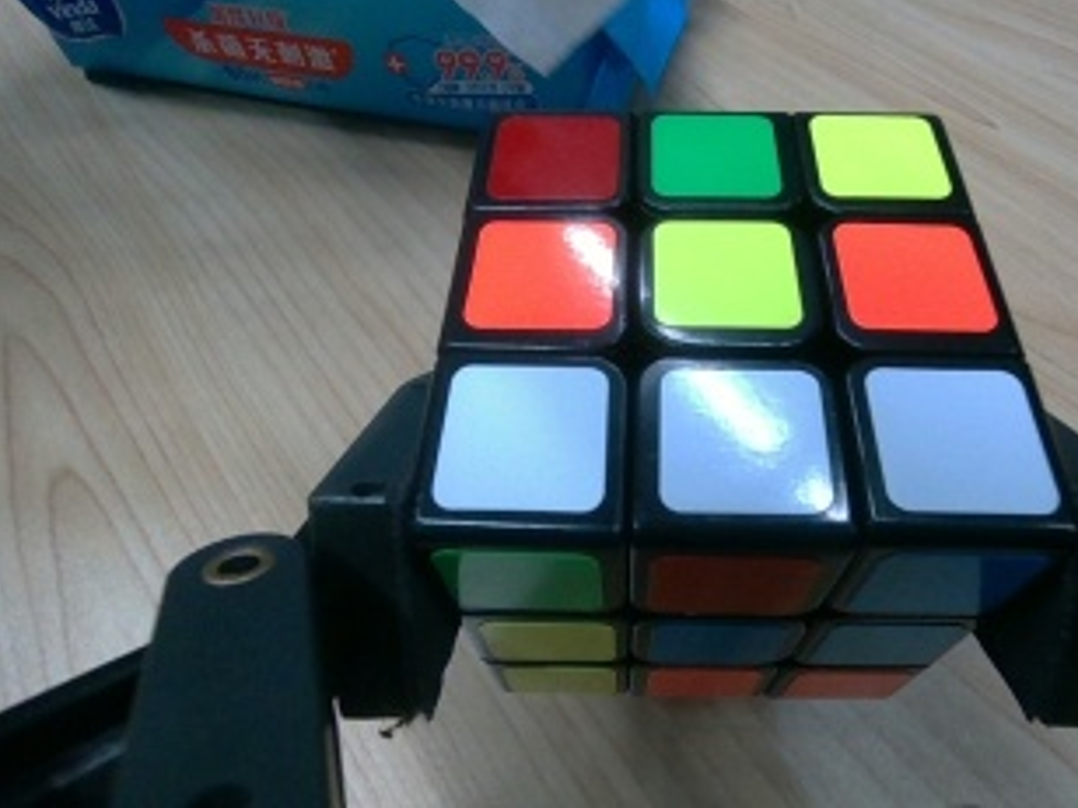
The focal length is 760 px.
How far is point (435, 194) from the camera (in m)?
0.228
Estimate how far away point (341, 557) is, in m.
0.063
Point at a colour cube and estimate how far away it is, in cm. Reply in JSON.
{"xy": [743, 494], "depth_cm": 5.6}
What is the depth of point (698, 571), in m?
0.059
